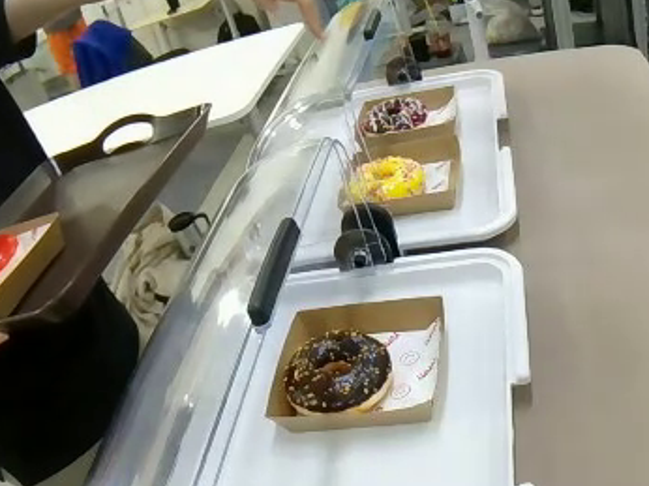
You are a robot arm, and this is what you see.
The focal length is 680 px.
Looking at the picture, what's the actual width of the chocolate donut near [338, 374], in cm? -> I'd put it at 9.1 centimetres.
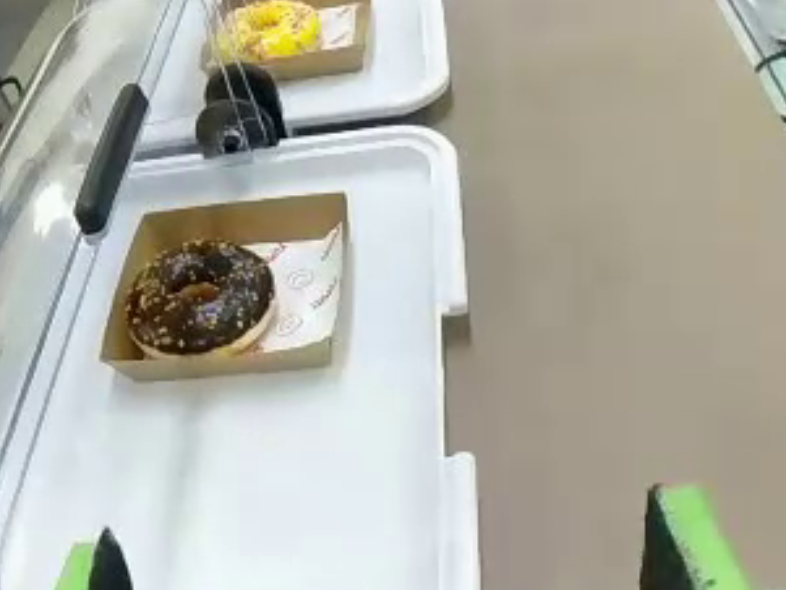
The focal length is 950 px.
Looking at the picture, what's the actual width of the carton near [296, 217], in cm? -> I'd put it at 14.6 centimetres.
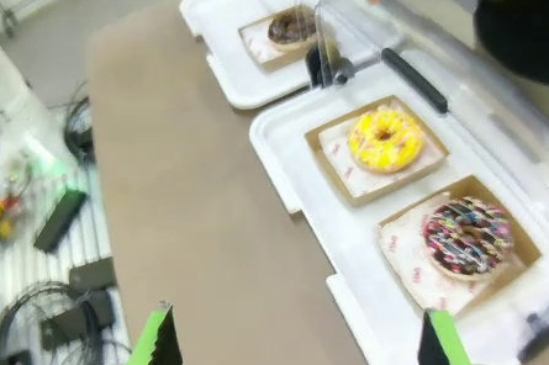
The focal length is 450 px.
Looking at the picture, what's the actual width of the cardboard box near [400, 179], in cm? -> I'd put it at 14.3 centimetres.
